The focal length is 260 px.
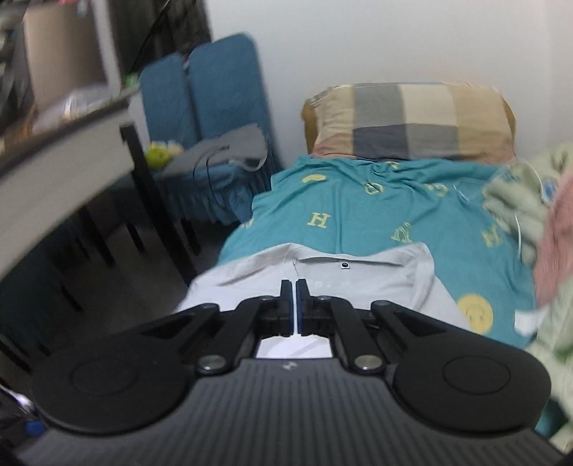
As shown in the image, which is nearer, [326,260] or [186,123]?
[326,260]

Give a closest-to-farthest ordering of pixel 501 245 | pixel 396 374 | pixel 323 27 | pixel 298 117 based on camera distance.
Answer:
pixel 396 374, pixel 501 245, pixel 323 27, pixel 298 117

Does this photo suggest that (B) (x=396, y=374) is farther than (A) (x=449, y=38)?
No

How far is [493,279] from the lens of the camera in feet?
1.128

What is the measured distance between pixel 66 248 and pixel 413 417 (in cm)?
191.1

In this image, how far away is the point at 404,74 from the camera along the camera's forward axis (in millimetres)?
858

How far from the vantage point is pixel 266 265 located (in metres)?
0.449

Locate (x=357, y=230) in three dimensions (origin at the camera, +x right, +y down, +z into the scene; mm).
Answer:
(129, 22, 510)

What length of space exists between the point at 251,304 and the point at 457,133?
82.7 centimetres

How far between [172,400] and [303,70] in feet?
3.826

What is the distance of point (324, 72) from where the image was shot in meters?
0.971

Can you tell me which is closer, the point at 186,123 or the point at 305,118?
the point at 305,118

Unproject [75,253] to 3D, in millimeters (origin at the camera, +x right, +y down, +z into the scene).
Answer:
(-1434, 230, 1332)

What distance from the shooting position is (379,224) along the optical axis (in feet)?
1.671

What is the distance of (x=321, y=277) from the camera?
0.410m

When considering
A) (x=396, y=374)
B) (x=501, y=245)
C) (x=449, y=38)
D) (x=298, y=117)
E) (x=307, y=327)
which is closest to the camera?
(x=396, y=374)

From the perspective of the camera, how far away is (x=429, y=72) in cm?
81.5

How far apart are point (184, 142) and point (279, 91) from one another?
1.730 ft

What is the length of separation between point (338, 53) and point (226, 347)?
1.114 metres

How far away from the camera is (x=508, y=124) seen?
2.105ft

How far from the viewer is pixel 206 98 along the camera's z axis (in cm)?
114.0

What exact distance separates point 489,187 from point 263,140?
855mm

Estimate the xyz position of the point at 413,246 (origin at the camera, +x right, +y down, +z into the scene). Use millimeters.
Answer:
(195, 42, 393)
